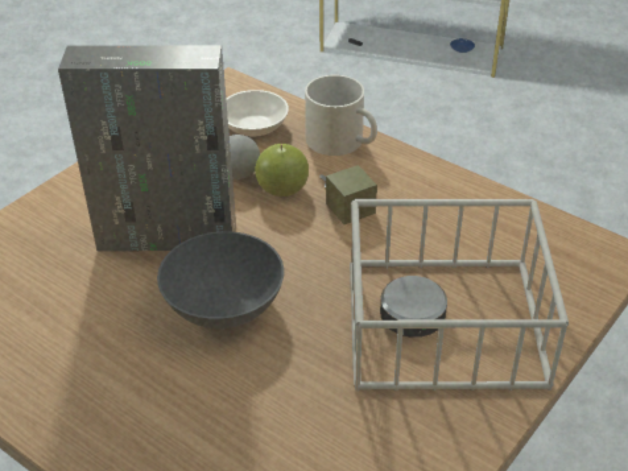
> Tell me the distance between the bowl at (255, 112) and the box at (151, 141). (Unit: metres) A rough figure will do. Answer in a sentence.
It's about 0.4 metres.
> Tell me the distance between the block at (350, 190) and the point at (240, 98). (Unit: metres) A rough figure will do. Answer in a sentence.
It's about 0.3 metres.
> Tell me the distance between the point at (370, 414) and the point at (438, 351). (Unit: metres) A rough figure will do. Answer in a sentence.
It's about 0.1 metres.
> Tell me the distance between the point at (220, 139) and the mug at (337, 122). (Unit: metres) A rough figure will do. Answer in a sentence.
It's about 0.3 metres.
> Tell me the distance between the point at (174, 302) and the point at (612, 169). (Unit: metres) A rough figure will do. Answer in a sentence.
It's about 1.7 metres.
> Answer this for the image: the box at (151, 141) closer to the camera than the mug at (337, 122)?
yes
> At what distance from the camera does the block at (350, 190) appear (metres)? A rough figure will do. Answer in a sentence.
It's 1.3 metres away.
